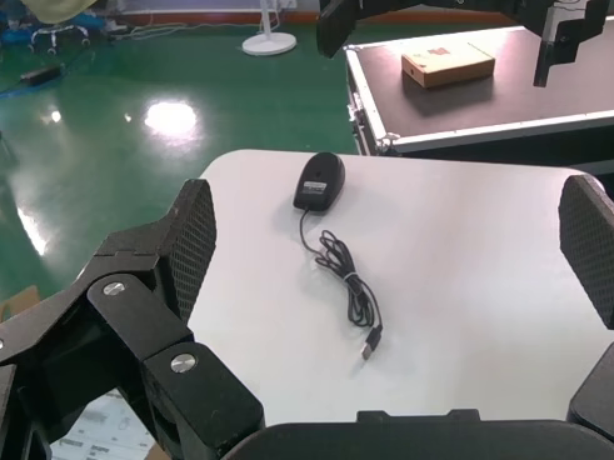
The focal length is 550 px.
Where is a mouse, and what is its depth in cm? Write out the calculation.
Location: (322, 178)
Opposite edges: (301, 176), (340, 189)
Apparent size = √((340 - 301)² + (189 - 176)²) = 41 px
Actual size ≈ 6.0 cm
Depth = focal length × actual size / apparent size = 550 × 6.0 / 41 = 80.5 cm
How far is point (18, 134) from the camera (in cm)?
263.6
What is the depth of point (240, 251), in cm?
67.7
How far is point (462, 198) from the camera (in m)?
0.742
